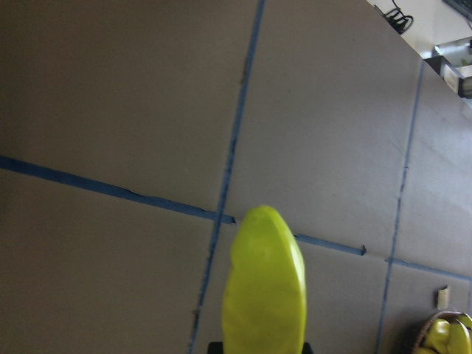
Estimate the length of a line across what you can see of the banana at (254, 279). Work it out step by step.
Physical span ≈ 3.7 cm
Opposite edges: (228, 279), (304, 279)
Span in the image = 304 - 228 = 76 px
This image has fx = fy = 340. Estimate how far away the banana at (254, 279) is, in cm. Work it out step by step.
Depth = focal length * physical span / span in the image = 340 * 3.7 / 76 = 16.6 cm
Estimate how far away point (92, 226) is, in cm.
32.9
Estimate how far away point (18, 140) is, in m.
0.289
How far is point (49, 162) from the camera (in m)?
0.304
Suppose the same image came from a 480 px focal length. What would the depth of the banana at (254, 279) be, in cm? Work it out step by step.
Depth = focal length * physical span / span in the image = 480 * 3.7 / 76 = 23.4 cm
